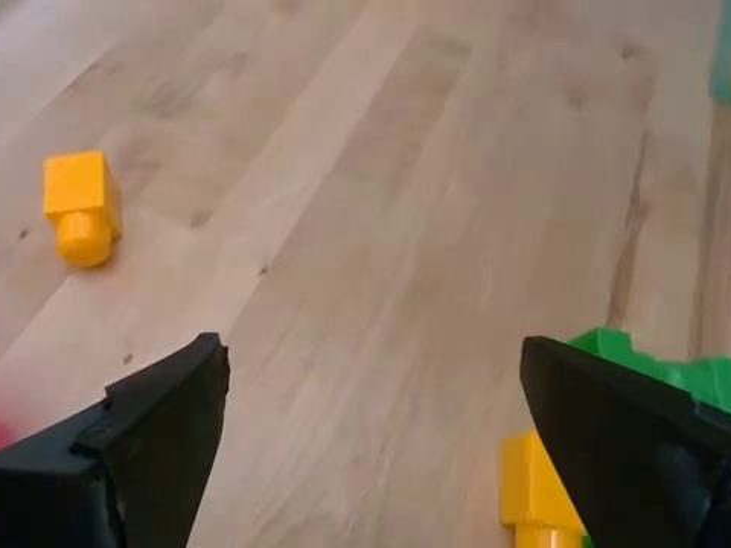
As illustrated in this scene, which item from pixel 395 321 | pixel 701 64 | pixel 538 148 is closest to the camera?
pixel 395 321

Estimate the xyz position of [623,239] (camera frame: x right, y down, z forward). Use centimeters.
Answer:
(16.9, -2.2, 33.7)

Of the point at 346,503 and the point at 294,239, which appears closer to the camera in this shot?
the point at 346,503

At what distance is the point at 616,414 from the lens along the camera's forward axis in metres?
0.08

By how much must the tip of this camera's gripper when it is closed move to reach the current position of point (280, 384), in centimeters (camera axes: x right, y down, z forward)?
(-4.6, 3.7, 14.3)

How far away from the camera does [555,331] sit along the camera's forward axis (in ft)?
0.97

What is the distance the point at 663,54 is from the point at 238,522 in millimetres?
491

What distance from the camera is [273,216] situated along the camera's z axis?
0.987 ft

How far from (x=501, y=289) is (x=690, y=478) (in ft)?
0.79

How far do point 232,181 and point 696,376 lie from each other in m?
0.28

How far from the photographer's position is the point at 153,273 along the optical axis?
27.0 cm

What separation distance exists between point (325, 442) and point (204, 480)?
159 millimetres

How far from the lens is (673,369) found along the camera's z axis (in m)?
0.26

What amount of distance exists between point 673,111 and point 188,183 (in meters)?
0.38

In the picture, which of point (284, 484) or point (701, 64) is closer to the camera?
point (284, 484)

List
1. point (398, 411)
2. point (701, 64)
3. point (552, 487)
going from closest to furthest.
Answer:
point (552, 487)
point (398, 411)
point (701, 64)

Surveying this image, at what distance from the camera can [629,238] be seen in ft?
1.11

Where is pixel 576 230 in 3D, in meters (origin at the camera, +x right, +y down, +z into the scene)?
(0.137, -0.028, 0.334)

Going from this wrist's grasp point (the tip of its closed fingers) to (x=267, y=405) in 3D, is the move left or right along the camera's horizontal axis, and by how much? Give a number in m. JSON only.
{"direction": "left", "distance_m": 0.051}

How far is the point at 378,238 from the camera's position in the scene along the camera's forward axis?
0.30 metres

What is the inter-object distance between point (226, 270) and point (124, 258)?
2.30 inches

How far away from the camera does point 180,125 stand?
0.32m

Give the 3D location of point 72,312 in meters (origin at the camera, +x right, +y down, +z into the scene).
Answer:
(-0.157, 0.021, 0.251)

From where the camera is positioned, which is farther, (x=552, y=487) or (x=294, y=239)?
(x=294, y=239)

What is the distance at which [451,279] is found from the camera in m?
0.30

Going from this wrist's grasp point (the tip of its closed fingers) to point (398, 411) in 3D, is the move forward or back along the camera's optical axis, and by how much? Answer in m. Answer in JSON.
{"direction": "forward", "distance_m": 0.147}

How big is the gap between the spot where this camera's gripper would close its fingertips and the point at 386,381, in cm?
15.8
